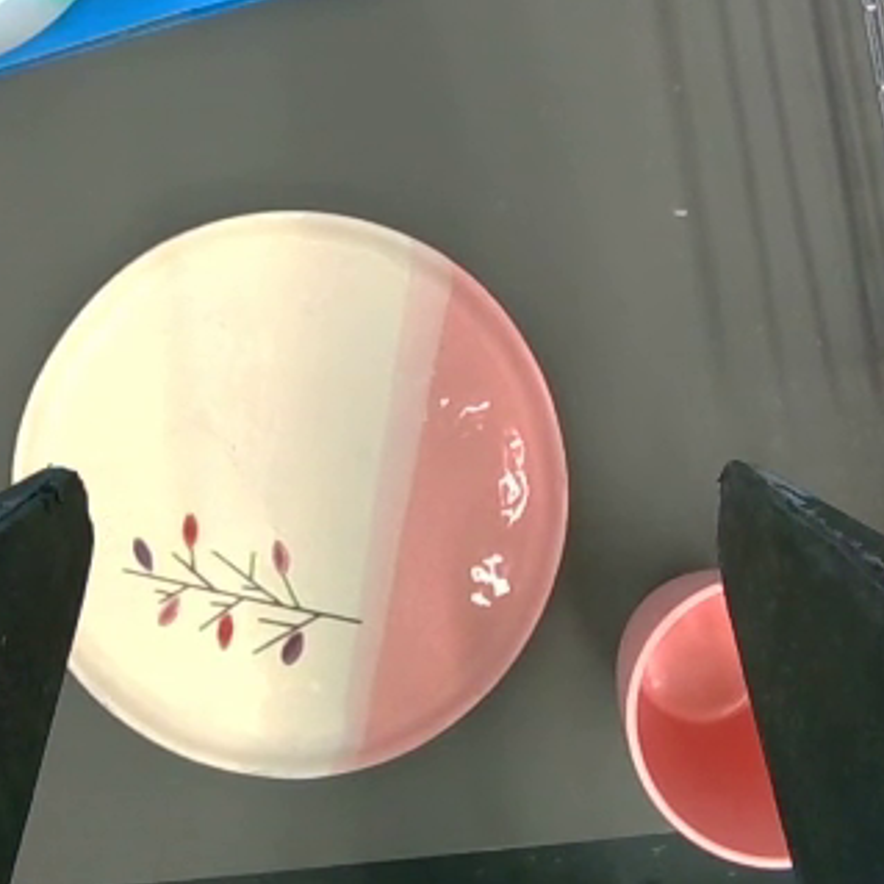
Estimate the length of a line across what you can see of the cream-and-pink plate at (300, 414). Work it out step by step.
Physical span ≈ 20.9 cm
Opposite edges: (221, 221), (376, 762)
Apparent span = √((376 - 221)² + (762 - 221)²) = 563 px
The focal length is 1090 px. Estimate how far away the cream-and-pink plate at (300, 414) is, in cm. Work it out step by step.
Distance = focal length × physical span / apparent span = 1090 × 20.9 / 563 = 40.5 cm
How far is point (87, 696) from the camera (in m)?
0.415
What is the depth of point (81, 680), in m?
0.407
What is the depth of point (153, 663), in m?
0.406
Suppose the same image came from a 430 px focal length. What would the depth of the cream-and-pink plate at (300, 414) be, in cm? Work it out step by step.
Distance = focal length × physical span / apparent span = 430 × 20.9 / 563 = 16.0 cm
